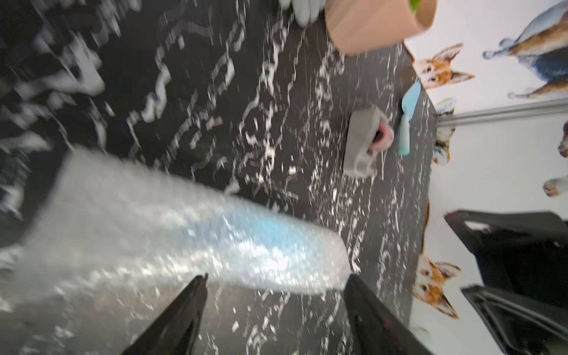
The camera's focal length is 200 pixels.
Operator: Relative to the gripper, how far over to the left or right is the bubble wrap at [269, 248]? (Unit: cm)
Robot: 0.8 left
Operator: How far does the arm still need to advance before the fingertips are even with the bubble wrap? (Unit: cm) Digits only.
Robot: 8.4
